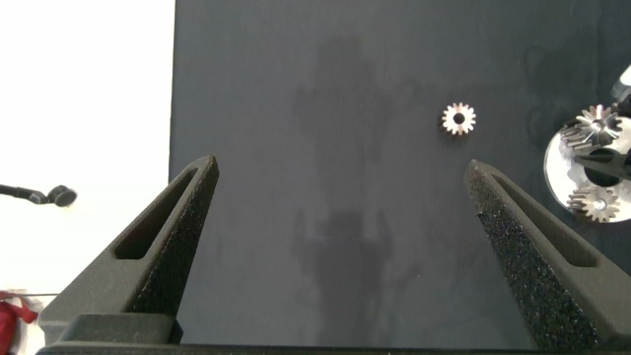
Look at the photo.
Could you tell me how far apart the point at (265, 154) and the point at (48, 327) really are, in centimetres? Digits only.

39.4

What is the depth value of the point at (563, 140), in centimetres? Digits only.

41.0

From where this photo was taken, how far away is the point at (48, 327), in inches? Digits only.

2.4

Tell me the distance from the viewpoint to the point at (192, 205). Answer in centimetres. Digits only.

9.8

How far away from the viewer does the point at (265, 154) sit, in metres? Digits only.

0.450

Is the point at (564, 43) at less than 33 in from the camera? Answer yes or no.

Yes

